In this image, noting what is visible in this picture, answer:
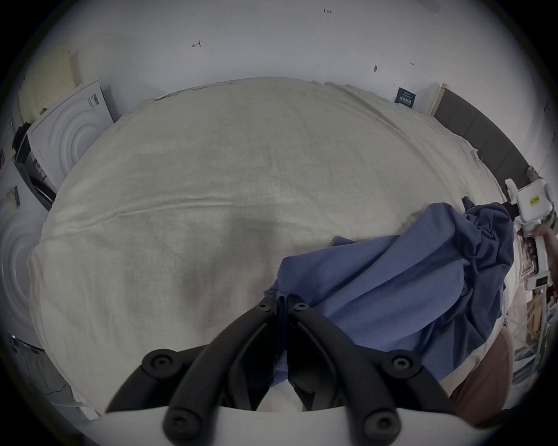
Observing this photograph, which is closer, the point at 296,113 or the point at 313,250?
the point at 313,250

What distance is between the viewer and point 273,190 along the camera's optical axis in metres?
0.191

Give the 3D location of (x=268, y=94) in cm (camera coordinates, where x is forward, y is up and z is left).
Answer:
(41.2, 40.1, 3.4)

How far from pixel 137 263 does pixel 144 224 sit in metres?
0.049

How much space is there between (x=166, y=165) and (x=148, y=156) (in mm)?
76

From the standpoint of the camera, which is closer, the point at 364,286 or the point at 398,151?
the point at 364,286

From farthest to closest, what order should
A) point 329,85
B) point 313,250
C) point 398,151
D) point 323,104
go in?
point 329,85 > point 323,104 > point 398,151 > point 313,250

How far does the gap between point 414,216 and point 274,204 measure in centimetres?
20.0

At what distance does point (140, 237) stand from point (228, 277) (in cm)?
12.1

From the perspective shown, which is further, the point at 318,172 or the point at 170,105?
the point at 170,105

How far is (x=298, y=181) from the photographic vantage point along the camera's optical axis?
0.656 ft

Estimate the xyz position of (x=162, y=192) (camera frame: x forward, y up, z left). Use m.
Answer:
(0.183, 0.042, 0.155)

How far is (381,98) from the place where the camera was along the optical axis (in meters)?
0.623

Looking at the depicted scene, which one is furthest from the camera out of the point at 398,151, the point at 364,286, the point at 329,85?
the point at 329,85

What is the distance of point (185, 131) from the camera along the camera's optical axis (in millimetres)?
271

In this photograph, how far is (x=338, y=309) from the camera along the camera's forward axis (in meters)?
0.115

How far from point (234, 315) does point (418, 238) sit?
210 mm

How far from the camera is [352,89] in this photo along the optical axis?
598 millimetres

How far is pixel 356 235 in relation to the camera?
0.166 metres

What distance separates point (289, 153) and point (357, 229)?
14.3 cm

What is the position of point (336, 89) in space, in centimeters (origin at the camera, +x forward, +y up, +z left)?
(54.4, 59.2, -25.5)

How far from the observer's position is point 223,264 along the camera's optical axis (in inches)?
5.60

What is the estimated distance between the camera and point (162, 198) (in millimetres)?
178
